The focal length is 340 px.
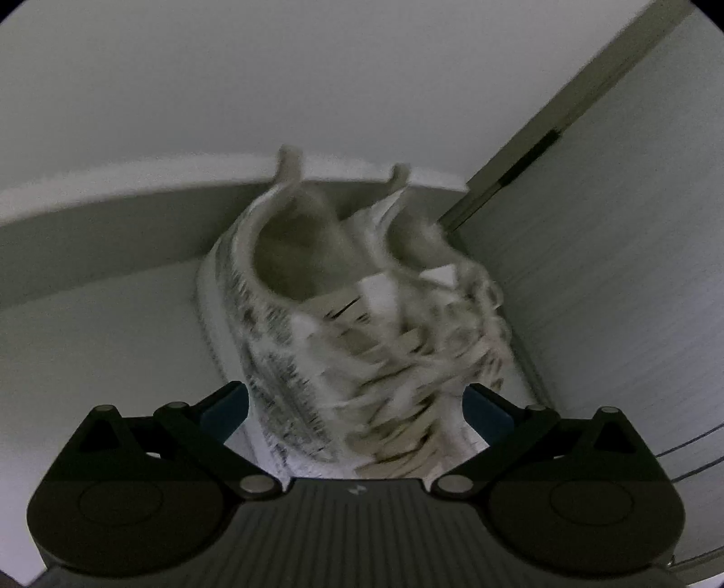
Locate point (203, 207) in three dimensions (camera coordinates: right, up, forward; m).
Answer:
(-0.094, 0.055, 0.172)

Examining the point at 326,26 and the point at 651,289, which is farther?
the point at 651,289

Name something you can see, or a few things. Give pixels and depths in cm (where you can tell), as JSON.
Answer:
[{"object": "pale grey knitted lace-up sneaker", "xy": [343, 316]}, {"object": "white baseboard", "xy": [113, 190], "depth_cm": 11.9}]

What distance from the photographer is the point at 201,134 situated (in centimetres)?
13.8

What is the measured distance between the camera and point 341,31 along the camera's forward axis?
11.7 cm

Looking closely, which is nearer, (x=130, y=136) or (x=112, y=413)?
(x=112, y=413)

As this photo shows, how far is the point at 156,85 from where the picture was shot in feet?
0.317

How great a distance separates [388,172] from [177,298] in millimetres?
185

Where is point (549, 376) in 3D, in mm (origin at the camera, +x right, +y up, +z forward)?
(225, -91, 363)

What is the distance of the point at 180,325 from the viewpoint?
20.1 centimetres

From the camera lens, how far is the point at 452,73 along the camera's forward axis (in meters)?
0.177

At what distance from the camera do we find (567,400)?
35.0cm

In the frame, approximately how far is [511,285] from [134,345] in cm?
38.6

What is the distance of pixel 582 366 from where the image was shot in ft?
1.089

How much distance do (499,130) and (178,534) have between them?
35.2 centimetres

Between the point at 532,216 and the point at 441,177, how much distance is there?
0.121 m

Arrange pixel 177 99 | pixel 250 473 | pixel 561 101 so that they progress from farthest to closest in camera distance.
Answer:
pixel 561 101
pixel 177 99
pixel 250 473

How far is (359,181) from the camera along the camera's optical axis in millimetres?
233
